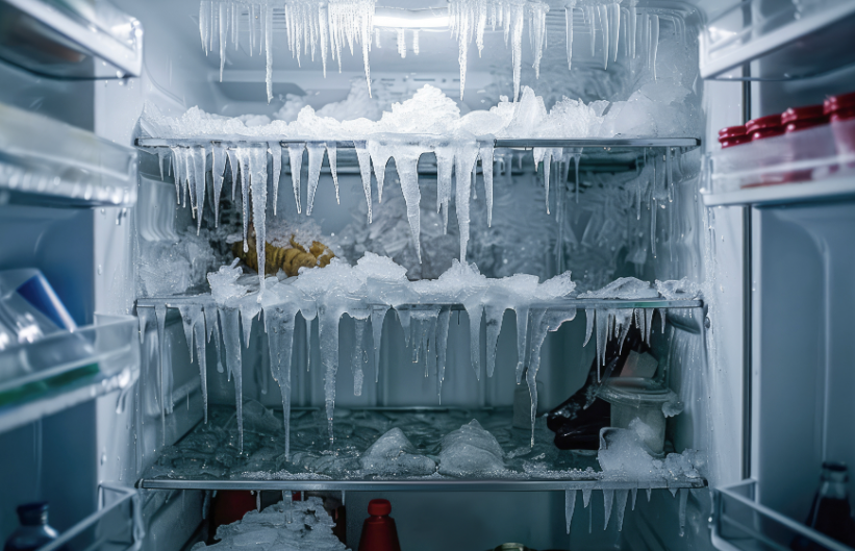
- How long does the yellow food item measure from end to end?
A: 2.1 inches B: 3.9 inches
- B
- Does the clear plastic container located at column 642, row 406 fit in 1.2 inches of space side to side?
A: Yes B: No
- B
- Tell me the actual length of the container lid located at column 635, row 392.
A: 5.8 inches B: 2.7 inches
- B
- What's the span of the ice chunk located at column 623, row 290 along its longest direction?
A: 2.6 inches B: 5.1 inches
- A
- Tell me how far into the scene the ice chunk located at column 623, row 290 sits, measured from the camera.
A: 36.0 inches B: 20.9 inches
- B
